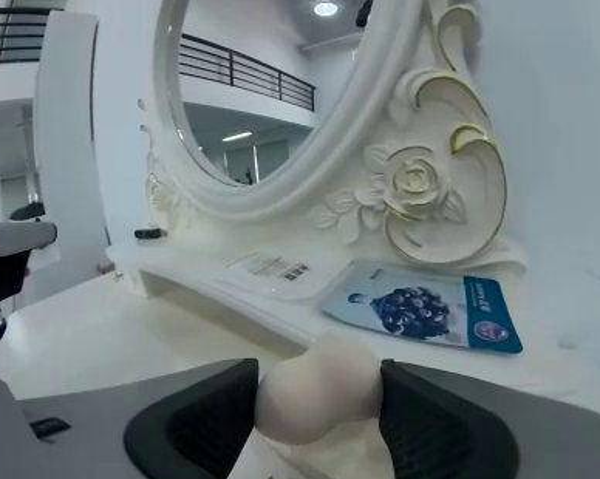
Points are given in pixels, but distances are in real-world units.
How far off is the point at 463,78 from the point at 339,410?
252mm

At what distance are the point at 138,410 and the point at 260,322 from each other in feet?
0.480

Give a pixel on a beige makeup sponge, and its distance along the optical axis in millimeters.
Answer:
(319, 396), 79 millimeters

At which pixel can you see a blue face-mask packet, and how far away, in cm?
[426, 312], 15.5 cm

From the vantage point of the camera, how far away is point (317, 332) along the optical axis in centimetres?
15.9

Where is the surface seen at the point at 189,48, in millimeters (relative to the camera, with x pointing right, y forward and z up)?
(-1854, 3048, 3100)

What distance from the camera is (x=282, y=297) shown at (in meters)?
0.207

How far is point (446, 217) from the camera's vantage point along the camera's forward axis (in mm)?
191

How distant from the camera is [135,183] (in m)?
0.589

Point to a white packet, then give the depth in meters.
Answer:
[274,271], 0.261 meters

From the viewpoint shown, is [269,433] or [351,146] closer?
[269,433]

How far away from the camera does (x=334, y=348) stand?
91 mm

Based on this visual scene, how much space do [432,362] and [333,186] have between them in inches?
7.60

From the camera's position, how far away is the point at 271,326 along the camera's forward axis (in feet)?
0.597

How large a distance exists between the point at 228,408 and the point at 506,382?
0.141 meters

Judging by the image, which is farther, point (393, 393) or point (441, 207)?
point (441, 207)

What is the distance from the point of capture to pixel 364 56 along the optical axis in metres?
0.183

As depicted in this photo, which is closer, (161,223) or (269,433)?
(269,433)

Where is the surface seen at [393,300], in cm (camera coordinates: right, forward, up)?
(7.6, 17.6, -5.0)

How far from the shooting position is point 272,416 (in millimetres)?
76
